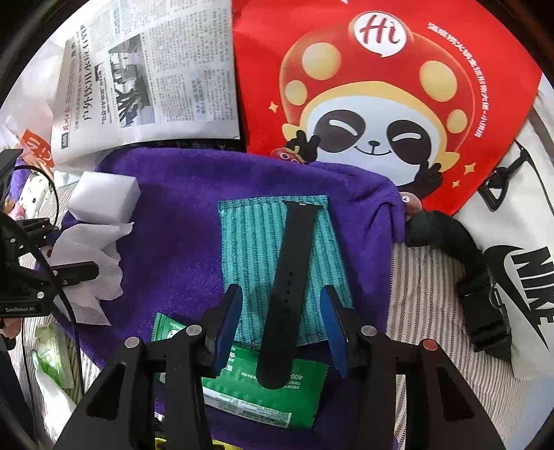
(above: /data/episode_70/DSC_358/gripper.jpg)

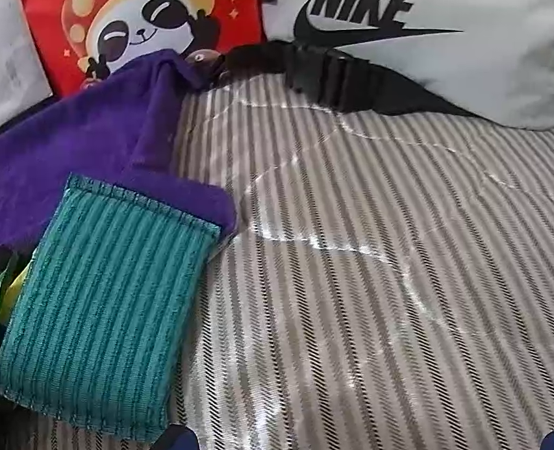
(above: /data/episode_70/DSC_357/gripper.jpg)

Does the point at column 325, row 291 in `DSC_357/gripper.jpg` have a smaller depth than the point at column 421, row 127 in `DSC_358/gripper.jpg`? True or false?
False
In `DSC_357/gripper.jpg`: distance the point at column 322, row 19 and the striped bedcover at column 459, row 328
10.3 inches
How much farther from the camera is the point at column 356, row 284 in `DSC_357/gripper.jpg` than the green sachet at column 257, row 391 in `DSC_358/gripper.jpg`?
3.2 inches
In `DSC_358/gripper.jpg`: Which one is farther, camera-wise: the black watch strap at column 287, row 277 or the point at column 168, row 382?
The black watch strap at column 287, row 277
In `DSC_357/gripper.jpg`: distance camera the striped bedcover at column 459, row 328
6.3 inches
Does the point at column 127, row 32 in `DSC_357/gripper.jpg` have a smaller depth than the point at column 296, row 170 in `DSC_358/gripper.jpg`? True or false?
False
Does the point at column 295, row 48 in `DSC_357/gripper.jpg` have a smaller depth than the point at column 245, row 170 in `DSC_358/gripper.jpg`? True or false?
False
